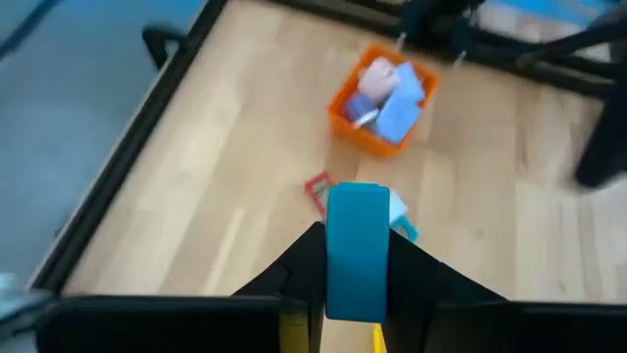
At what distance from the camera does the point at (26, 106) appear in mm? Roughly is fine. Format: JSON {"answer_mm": 1346}
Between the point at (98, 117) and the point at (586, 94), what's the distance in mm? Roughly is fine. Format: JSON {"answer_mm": 1646}
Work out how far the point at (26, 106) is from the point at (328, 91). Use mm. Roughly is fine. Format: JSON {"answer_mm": 1531}
